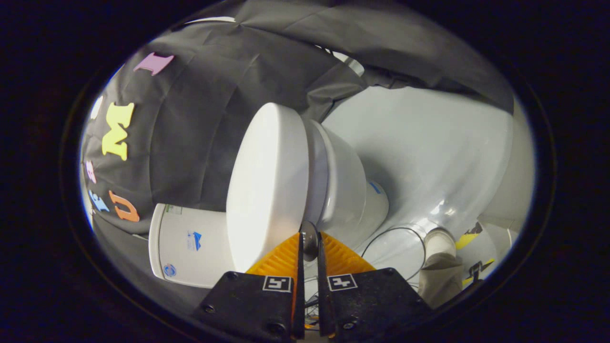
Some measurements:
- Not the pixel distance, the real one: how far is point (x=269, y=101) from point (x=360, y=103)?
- 0.524 meters
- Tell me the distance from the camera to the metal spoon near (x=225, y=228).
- Not found
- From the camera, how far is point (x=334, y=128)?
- 0.757 meters
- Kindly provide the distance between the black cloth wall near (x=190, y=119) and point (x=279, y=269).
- 0.939 meters
